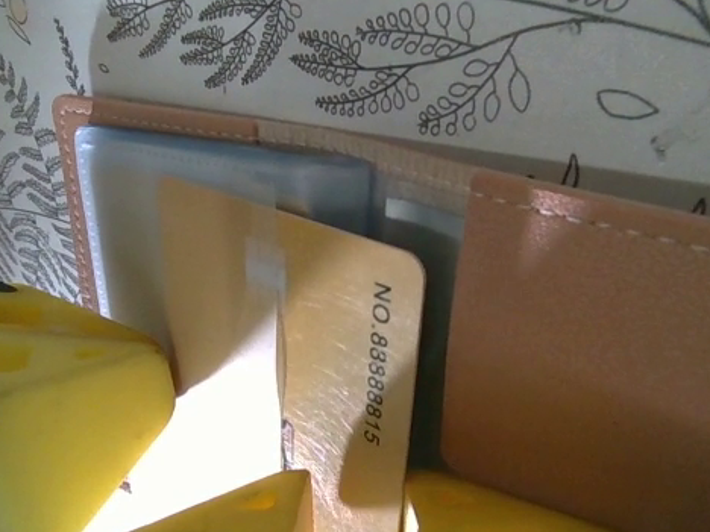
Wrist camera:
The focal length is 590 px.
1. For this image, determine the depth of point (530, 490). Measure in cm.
~7.8 cm
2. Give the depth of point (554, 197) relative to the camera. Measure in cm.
~6.6 cm
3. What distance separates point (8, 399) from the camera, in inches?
~3.2 in
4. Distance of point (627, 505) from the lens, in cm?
~7.0 cm
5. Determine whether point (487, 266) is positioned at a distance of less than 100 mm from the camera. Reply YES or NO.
YES
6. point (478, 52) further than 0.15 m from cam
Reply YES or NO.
NO
